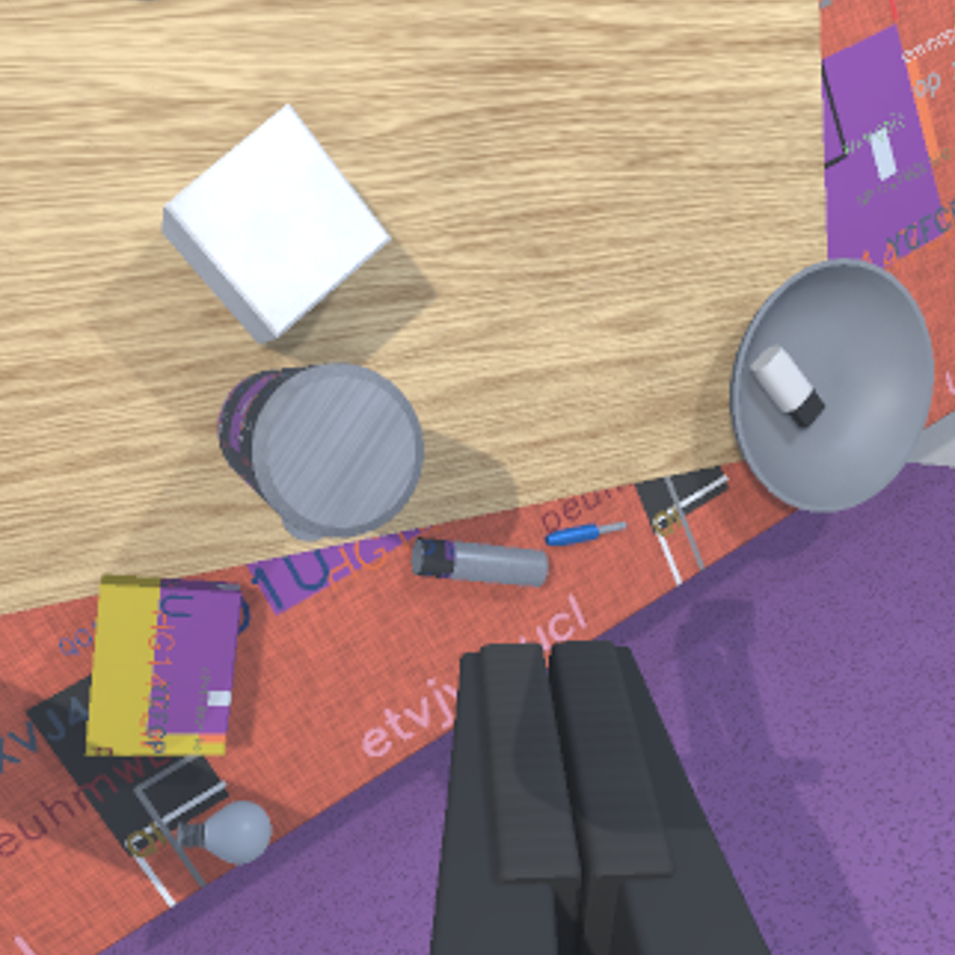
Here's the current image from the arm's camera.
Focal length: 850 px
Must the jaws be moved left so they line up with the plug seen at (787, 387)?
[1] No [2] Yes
1

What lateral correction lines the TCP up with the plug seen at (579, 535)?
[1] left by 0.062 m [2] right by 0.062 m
2

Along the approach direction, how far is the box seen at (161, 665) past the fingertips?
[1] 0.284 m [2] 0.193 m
2

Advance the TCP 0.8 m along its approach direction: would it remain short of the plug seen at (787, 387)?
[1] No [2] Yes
1

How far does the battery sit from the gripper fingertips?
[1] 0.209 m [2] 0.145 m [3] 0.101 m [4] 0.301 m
4

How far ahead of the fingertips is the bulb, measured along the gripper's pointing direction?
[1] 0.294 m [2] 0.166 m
2

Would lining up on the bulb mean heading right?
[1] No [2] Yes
1

